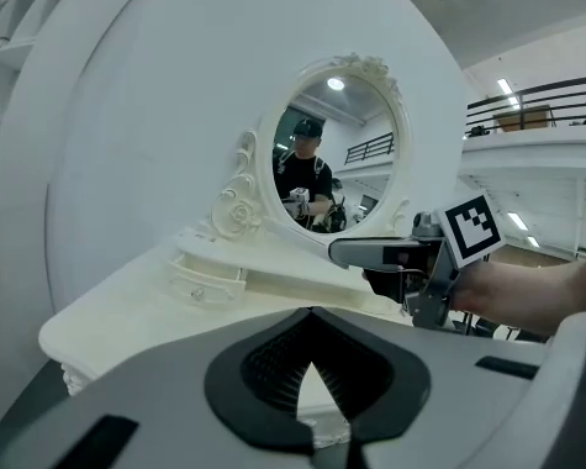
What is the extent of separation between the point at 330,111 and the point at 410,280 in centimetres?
58.5

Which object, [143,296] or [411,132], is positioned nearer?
[143,296]

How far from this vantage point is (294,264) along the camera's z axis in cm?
55.8

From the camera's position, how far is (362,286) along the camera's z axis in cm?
54.6

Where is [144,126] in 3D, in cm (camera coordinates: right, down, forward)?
(-46.7, -32.5, 44.3)

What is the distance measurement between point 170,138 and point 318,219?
1.765 feet

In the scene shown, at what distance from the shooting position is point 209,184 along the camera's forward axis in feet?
1.667

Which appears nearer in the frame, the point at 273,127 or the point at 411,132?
the point at 273,127

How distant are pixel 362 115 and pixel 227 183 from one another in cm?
52.1

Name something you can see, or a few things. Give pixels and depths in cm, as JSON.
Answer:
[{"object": "small drawer box", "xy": [205, 277], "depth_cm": 35.9}]

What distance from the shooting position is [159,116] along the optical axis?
44.5cm

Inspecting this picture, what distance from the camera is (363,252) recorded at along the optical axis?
0.199 m

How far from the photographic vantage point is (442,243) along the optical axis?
0.500 ft

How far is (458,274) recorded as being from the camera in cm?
14.8

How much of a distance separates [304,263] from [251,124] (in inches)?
17.95

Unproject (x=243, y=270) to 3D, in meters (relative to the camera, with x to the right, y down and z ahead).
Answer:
(-0.130, 0.096, 0.482)

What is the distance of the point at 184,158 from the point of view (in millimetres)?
486

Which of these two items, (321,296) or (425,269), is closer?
(425,269)
